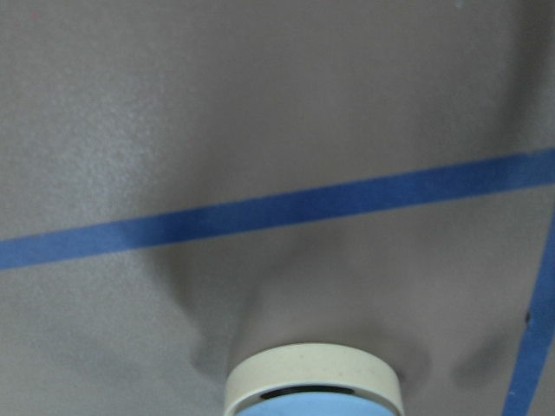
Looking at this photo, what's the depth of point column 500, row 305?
In this image, the depth of point column 500, row 305 is roughly 14cm.
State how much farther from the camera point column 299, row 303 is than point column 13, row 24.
In this image, point column 299, row 303 is behind point column 13, row 24 by roughly 6cm.
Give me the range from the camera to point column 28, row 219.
The z-distance from the camera to point column 28, row 219 is 12cm.
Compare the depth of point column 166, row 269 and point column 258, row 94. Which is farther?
Comparing point column 258, row 94 and point column 166, row 269, the more distant object is point column 166, row 269.
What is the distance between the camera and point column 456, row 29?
Seen from the camera, point column 456, row 29 lies at a depth of 8cm.
